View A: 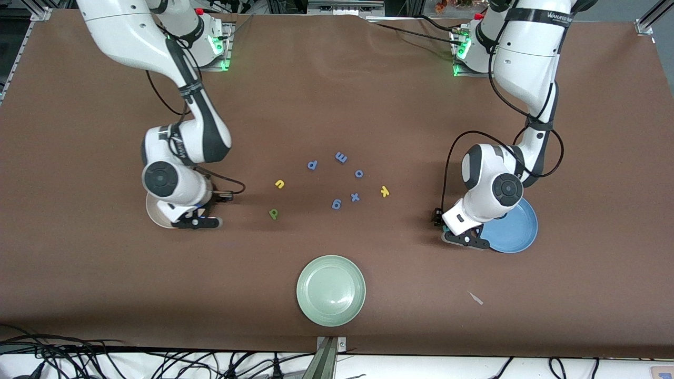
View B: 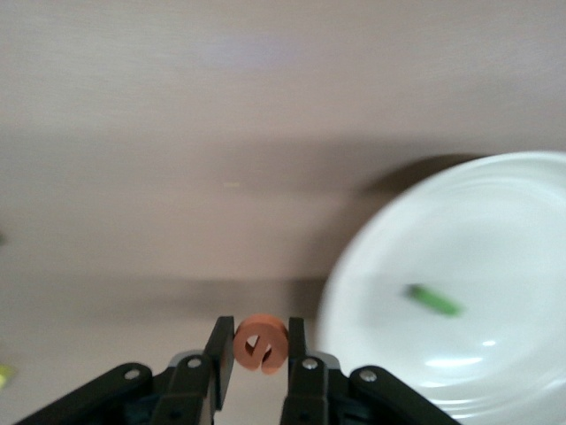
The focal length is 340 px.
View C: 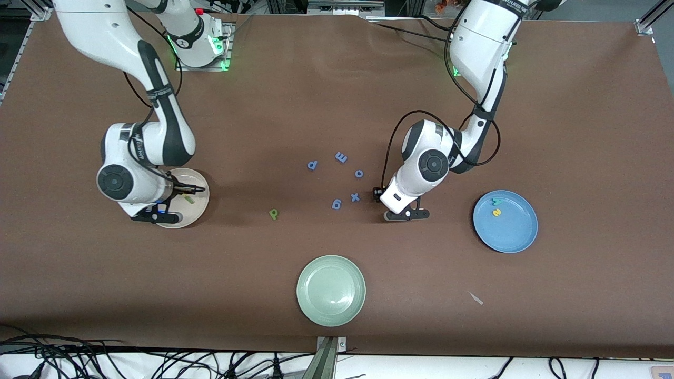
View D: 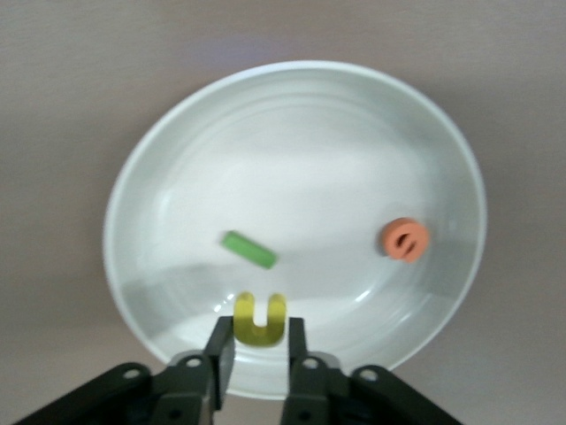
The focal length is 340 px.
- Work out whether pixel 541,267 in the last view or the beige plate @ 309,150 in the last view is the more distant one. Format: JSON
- {"result": "pixel 541,267 in the last view"}
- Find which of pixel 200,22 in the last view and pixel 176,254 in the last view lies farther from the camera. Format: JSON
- {"result": "pixel 176,254 in the last view"}
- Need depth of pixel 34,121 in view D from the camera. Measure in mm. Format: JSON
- {"result_mm": 164}
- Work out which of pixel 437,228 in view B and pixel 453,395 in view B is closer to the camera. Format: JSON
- {"result": "pixel 437,228 in view B"}
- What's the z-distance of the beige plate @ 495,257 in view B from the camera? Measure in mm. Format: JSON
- {"result_mm": 206}
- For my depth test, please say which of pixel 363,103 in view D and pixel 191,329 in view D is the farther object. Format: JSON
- {"result": "pixel 191,329 in view D"}
